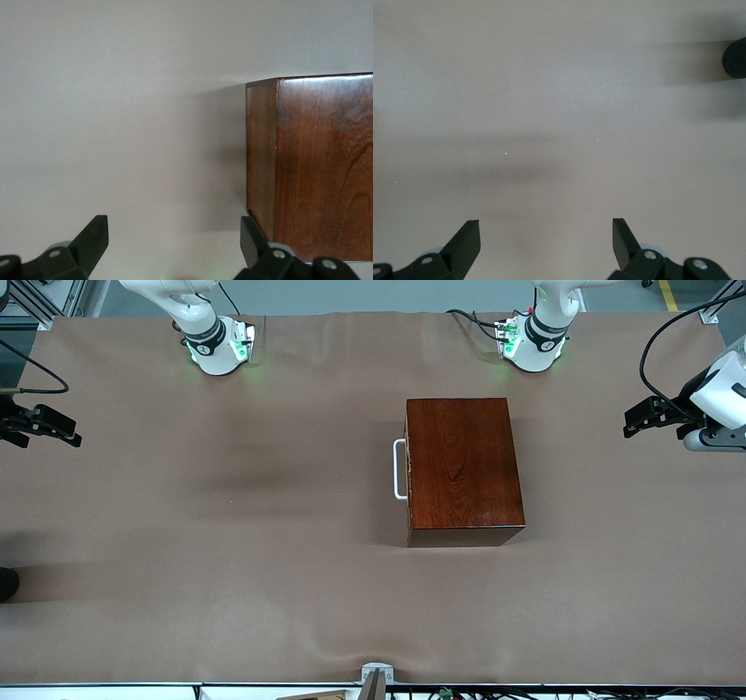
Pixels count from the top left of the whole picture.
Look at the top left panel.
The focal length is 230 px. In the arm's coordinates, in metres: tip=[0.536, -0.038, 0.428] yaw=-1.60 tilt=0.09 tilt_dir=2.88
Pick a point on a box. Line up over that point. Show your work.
Box: at (314, 169)
Where the gripper would land: (187, 137)
Offset right in the picture ~ 0.223 m
Offset up in the picture ~ -0.027 m
Picture right, in the arm's axes = (cos(yaw), sin(yaw)) = (cos(-1.60), sin(-1.60)) = (-0.029, -1.000)
Picture up, in the arm's axes = (-sin(yaw), cos(yaw)) = (1.000, -0.029)
Move = offset right * picture right + offset up * picture up = 0.223 * (-0.029, -1.000) + (-0.027) * (1.000, -0.029) = (-0.033, -0.222) m
Target = tip + move = (0.536, -0.038) + (-0.033, -0.222) = (0.503, -0.260) m
Distance to move = sqrt((-0.033)**2 + (-0.222)**2) = 0.224 m
Lined up already (within 0.02 m)? 0.224 >= 0.02, so no
